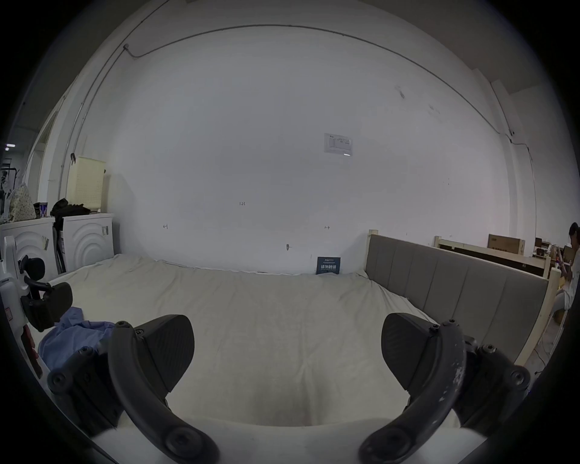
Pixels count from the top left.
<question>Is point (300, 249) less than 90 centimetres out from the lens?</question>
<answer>No</answer>
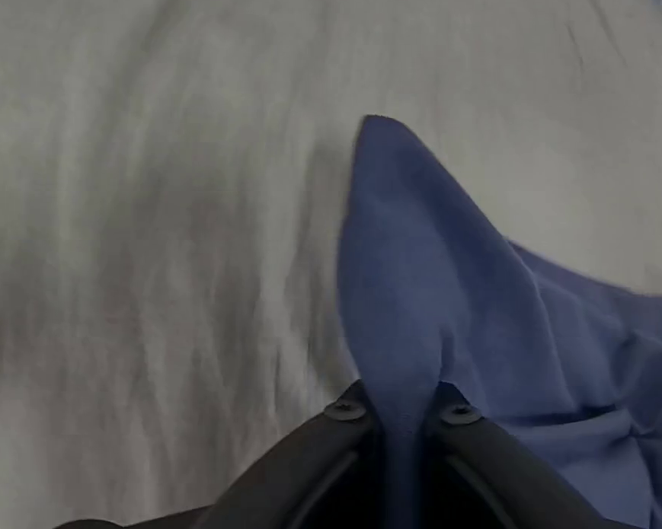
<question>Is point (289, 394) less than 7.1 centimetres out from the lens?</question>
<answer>No</answer>
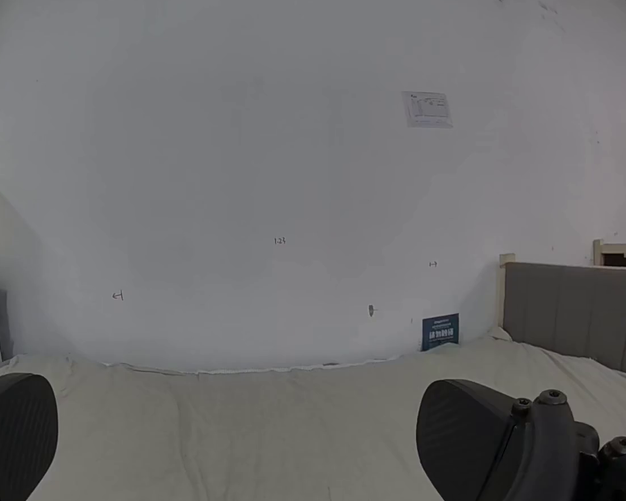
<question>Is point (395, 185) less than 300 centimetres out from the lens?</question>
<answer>Yes</answer>
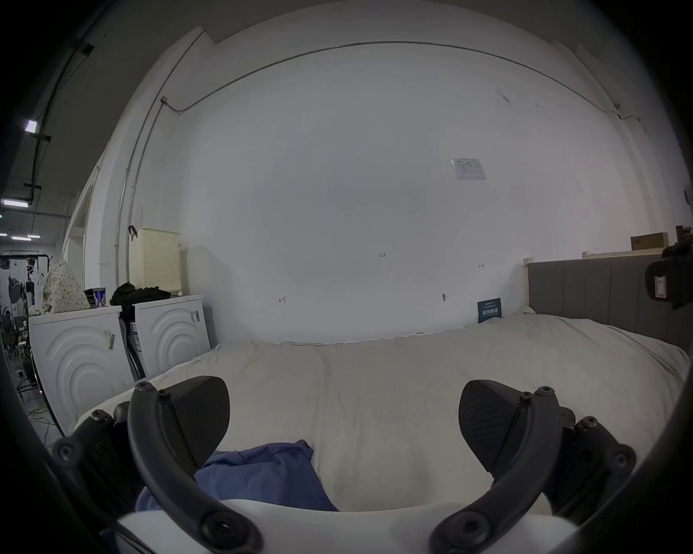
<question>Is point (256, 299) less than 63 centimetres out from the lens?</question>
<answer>No</answer>
